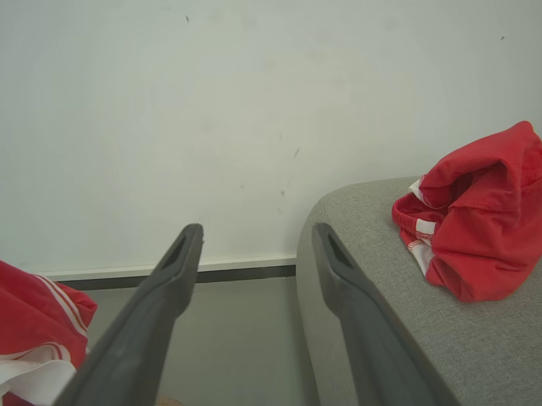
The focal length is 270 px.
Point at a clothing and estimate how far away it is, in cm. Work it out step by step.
Location: (471, 217)
Edges: (443, 158), (533, 268)
Size in pixels = √((533 - 443)² + (268 - 158)²) = 142 px
Real size ≈ 12.5 cm
Distance from the camera = focal length × real size / size in pixels = 270 × 12.5 / 142 = 23.8 cm
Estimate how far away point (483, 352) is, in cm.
20.0
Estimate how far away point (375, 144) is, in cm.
55.3
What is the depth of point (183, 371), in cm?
53.1
